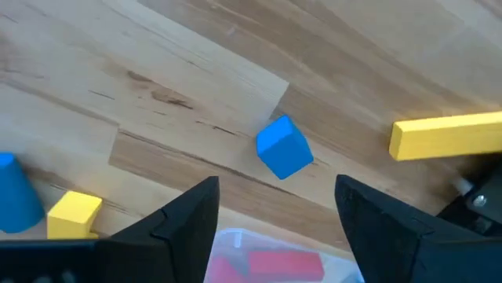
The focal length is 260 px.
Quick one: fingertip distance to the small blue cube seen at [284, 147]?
2.7 in
